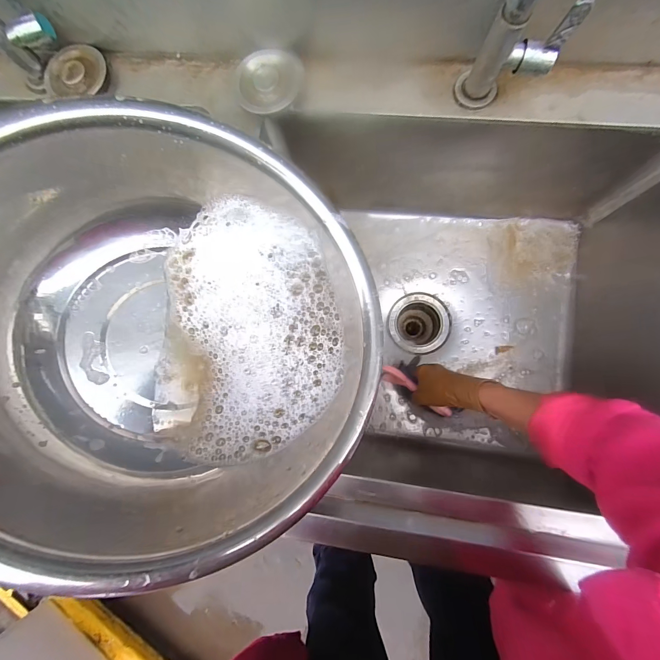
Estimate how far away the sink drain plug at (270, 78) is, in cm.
41.3
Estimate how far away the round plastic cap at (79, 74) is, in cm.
44.7
